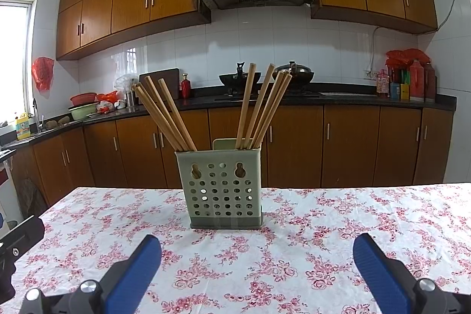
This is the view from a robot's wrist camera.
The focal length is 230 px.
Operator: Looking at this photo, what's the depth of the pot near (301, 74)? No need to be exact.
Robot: 1513 millimeters or so.
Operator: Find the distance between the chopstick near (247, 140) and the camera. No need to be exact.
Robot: 324 millimeters from the camera.
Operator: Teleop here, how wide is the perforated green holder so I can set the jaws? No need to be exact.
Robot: 125 millimeters
